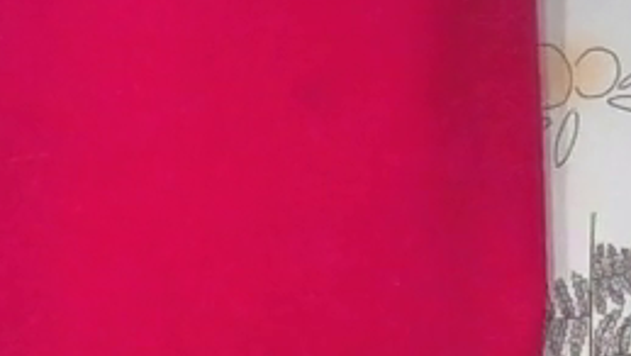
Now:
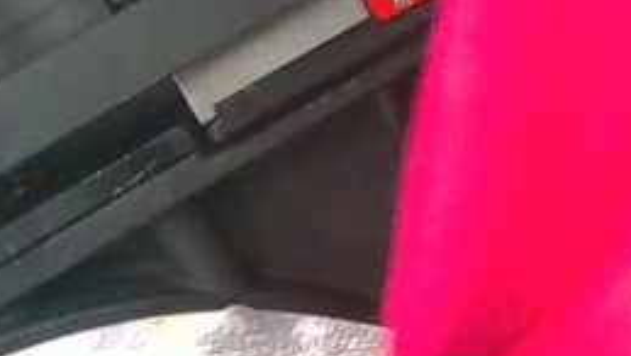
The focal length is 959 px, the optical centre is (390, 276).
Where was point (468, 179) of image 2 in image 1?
out of view
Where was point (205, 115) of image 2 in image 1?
out of view
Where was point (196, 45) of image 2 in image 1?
out of view
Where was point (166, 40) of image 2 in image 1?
out of view
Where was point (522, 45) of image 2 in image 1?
out of view
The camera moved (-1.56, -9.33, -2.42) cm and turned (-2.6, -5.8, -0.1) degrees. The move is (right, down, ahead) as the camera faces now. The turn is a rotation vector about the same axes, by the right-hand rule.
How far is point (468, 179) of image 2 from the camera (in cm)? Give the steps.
Same point in image 1: out of view, so can't triangulate
Depth ≈ 16.0 cm
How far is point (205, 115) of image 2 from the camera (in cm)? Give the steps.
Same point in image 1: out of view, so can't triangulate
Depth ≈ 13.7 cm
